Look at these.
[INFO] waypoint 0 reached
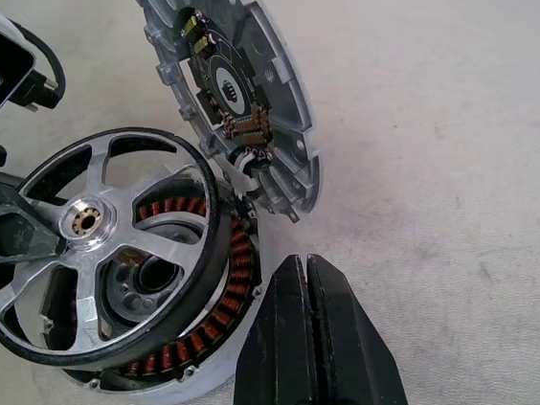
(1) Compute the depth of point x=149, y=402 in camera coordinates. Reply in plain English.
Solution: Maybe 124 millimeters.
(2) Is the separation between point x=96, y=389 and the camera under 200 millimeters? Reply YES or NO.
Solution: YES
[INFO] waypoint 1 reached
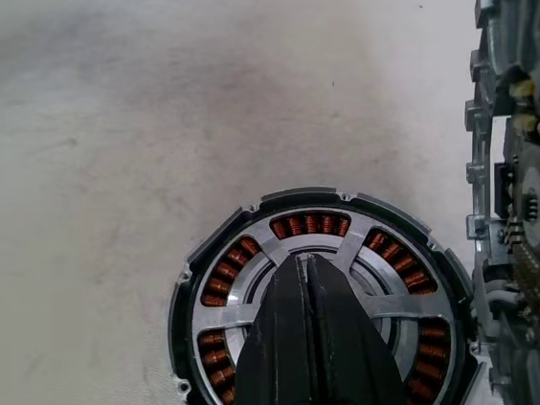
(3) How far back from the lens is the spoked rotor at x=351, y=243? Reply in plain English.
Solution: Estimated at 117 millimeters.
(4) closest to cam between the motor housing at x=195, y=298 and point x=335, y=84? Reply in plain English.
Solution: The motor housing at x=195, y=298 is the nearer one.
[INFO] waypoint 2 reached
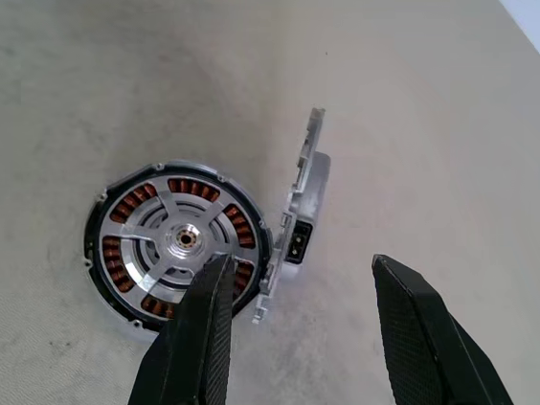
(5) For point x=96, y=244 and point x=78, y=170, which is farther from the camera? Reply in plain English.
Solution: Point x=78, y=170 is the farther one.
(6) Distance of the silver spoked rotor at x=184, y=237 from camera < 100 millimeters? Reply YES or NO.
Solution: NO
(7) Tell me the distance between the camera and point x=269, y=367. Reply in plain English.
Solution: It's roughly 194 millimeters from the lens.
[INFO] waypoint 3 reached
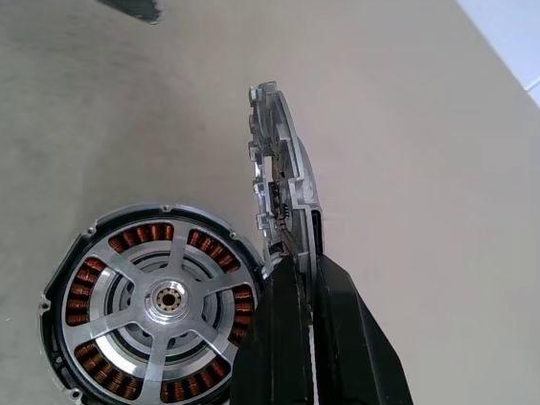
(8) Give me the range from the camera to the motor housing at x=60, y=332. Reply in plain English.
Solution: That's 132 millimeters.
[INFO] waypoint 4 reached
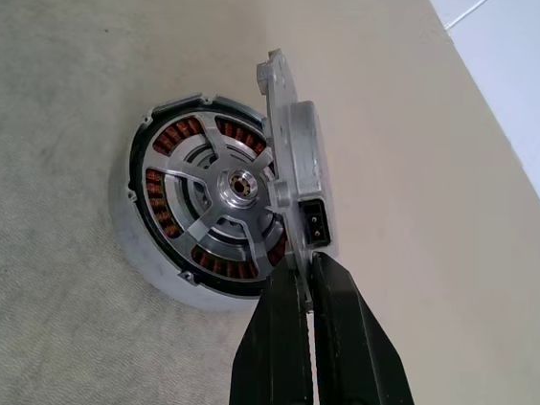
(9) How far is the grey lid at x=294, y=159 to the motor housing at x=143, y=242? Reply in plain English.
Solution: Roughly 68 millimeters in a straight line.
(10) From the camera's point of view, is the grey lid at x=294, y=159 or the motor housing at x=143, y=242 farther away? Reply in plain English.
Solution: That's the motor housing.
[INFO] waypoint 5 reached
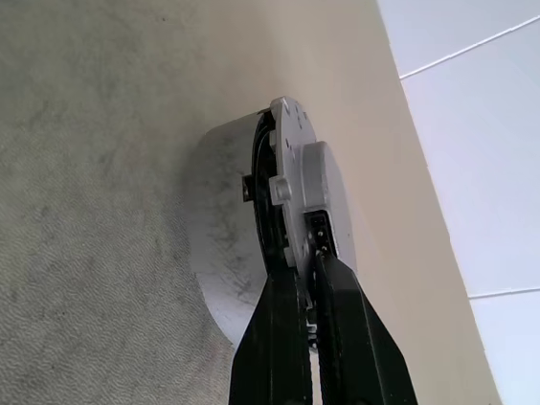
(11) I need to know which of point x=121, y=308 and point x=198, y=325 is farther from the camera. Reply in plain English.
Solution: Point x=198, y=325 sits farther back.
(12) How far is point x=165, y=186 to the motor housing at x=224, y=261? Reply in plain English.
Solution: 39 millimeters
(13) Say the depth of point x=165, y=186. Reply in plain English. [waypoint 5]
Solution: I'd estimate 128 millimeters.
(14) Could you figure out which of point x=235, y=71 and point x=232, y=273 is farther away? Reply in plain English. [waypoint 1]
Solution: Probably point x=235, y=71.
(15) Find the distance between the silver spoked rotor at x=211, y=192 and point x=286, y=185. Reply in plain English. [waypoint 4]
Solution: Roughly 50 millimeters.
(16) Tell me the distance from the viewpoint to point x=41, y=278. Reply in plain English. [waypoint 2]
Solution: 169 millimeters, roughly.
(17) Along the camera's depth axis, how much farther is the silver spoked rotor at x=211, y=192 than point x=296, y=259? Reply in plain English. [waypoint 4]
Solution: 44 millimeters.
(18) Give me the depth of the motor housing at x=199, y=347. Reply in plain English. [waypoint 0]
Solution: It's about 114 millimeters away.
